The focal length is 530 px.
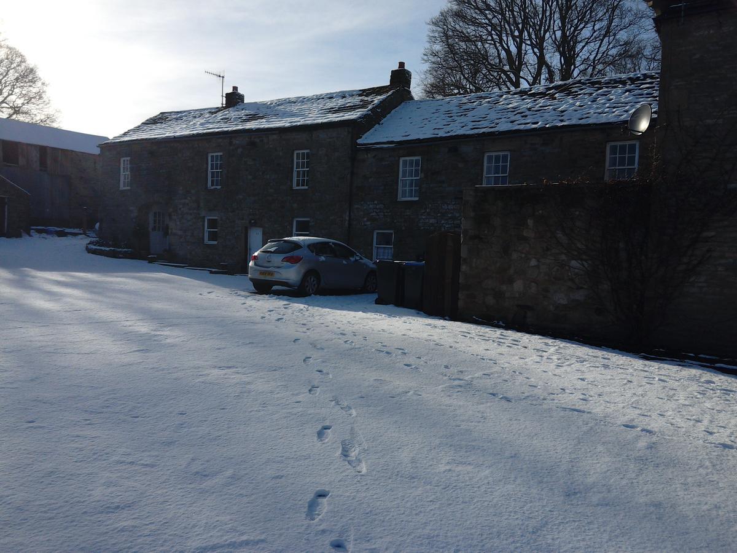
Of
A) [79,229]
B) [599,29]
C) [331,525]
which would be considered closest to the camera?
[331,525]

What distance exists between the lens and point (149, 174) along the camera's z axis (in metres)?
26.6

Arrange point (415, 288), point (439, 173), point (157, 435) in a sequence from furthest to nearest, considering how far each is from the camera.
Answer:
point (439, 173) → point (415, 288) → point (157, 435)

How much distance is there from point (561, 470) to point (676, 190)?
7.05 meters

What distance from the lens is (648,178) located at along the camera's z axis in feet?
30.1

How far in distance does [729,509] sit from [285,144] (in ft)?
68.9

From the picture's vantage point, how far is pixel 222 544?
2.61 m

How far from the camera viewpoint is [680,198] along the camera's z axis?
8797 millimetres

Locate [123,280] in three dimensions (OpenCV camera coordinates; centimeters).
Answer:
(-680, 11, 1478)

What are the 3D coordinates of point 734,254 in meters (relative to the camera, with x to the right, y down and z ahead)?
(5.81, -0.36, 8.45)

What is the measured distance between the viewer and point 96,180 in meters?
37.1

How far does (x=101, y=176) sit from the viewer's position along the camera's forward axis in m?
29.0

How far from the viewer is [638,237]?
29.9 feet

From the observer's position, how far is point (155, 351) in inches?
248

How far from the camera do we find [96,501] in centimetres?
291

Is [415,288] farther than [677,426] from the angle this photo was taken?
Yes

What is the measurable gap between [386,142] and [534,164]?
5.48 m

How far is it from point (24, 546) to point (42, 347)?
4.42 metres

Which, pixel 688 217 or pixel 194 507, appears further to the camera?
pixel 688 217

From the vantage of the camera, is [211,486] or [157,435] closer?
[211,486]

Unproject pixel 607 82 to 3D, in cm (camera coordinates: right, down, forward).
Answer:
(804, -655, 1792)

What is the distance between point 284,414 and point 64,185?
3682cm

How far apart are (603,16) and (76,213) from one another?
33676 millimetres
